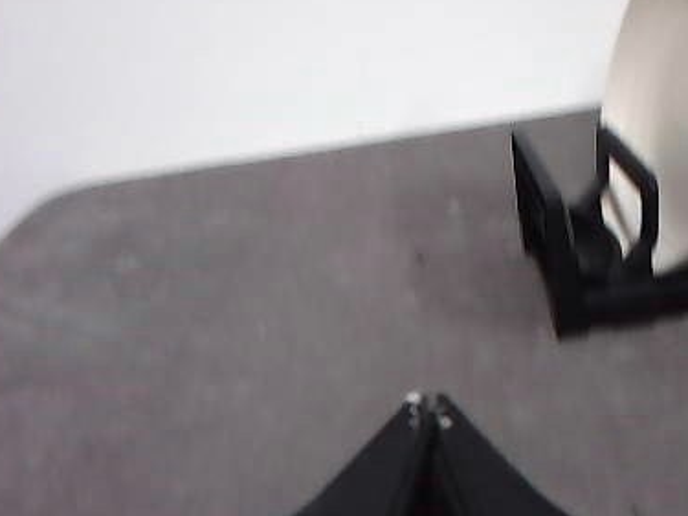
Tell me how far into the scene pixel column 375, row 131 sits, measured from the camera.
around 79.2 centimeters
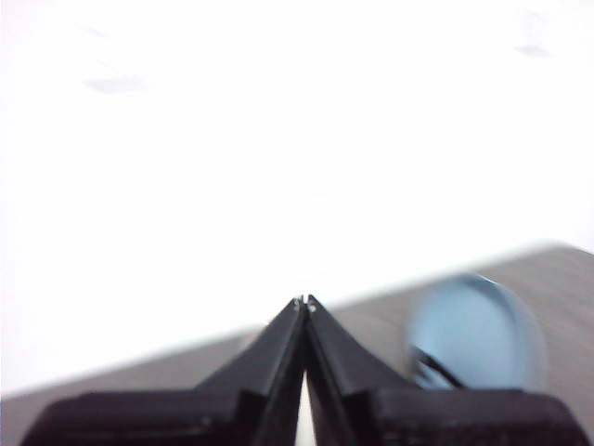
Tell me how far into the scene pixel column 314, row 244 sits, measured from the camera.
around 87.5 centimeters
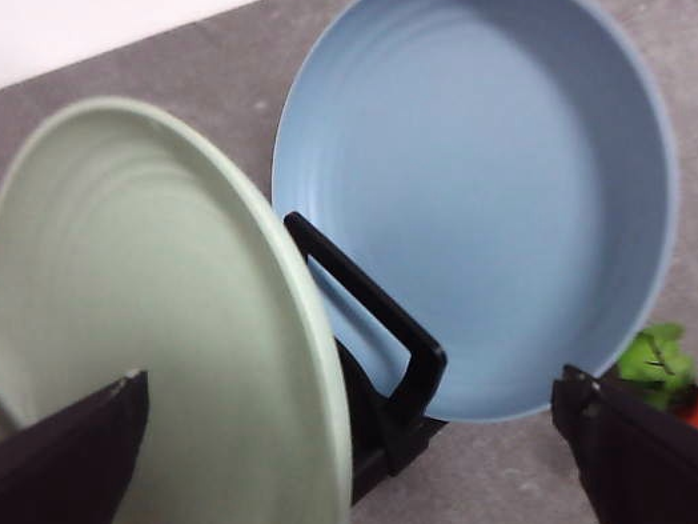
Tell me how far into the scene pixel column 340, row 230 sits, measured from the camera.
around 32.1 centimeters
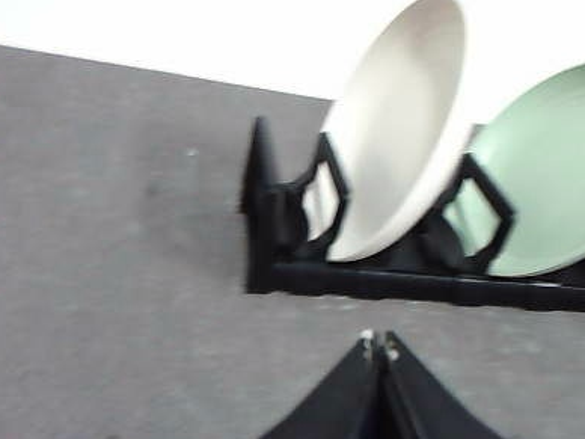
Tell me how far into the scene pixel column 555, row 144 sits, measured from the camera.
around 53.4 centimeters
